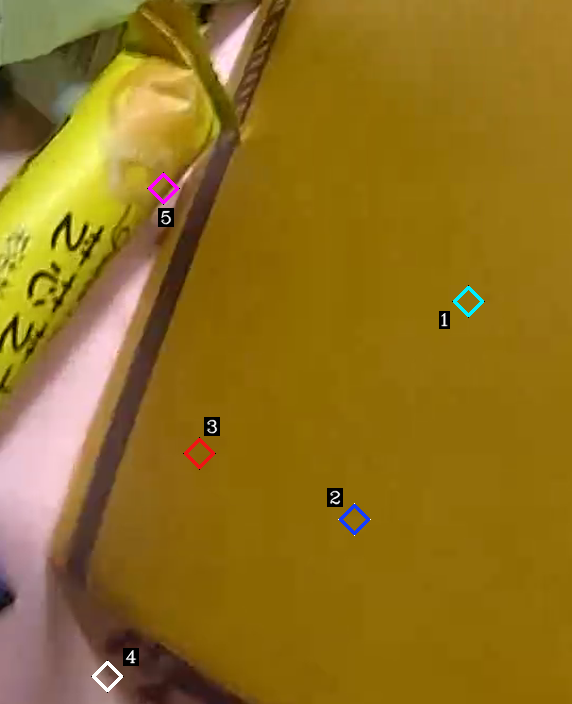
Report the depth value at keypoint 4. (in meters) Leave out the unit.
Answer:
0.129
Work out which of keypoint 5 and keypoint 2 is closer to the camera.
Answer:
keypoint 2
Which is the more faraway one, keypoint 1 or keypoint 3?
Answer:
keypoint 3
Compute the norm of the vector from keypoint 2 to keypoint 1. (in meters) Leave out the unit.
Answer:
0.027
